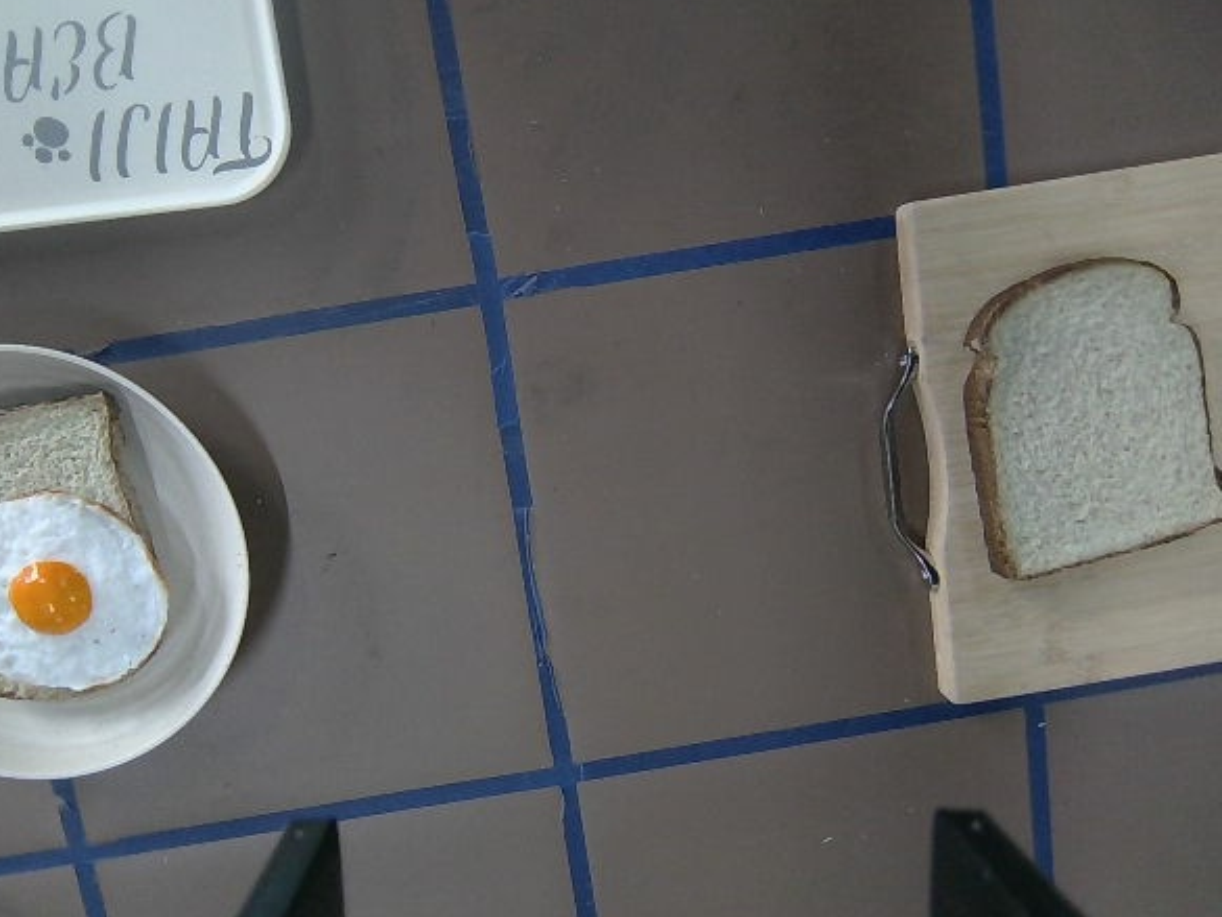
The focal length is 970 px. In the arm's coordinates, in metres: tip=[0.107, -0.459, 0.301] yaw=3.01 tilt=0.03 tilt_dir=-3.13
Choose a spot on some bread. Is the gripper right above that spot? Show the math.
Bread: pixel (1089, 441)
Going straight down, the gripper lands at: (563, 539)
Error right in the picture ≈ 0.240 m
Error up in the picture ≈ 0.042 m
Picture right, in the arm's axes = (cos(yaw), sin(yaw)) = (cos(3.01), sin(3.01)) = (-0.991, 0.131)
Picture up, in the arm's axes = (-sin(yaw), cos(yaw)) = (-0.131, -0.991)
Move = error right × picture right + error up × picture up = 0.240 × (-0.991, 0.131) + 0.042 × (-0.131, -0.991) = (-0.243, -0.010) m
Target = tip + move = (0.107, -0.459) + (-0.243, -0.010) = (-0.136, -0.469) m
Distance to move = √((-0.243)² + (-0.010)²) = 0.243 m
Lined up (within 0.02 m)? 0.243 ≥ 0.02, so no
